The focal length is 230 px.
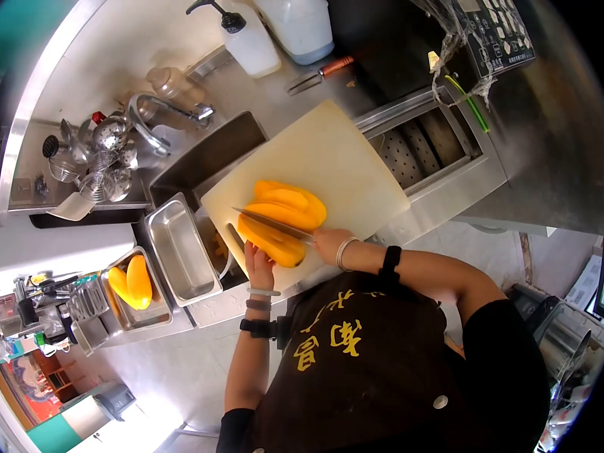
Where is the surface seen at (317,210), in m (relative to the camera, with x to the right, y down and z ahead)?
(0.031, -0.032, 0.459)

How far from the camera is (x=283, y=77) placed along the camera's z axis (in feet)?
1.674

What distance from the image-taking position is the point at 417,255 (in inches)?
12.78

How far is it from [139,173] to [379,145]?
76.0 cm

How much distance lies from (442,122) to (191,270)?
0.835 m

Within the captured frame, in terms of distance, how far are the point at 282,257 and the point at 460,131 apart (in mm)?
569

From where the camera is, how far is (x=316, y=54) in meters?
0.446

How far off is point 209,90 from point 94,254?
3.158 ft

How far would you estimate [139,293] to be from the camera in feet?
1.859

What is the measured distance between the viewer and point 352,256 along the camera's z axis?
389 mm

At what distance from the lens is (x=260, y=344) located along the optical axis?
38.6cm

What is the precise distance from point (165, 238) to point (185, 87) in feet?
1.531

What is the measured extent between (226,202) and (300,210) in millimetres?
188

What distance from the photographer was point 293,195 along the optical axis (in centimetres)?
45.9

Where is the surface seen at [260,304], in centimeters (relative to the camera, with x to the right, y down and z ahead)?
(-7.8, 15.2, 42.8)

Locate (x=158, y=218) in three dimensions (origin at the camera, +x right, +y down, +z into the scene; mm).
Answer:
(-402, -22, 560)

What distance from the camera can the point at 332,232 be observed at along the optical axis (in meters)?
0.423

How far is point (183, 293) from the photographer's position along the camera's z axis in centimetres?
54.2
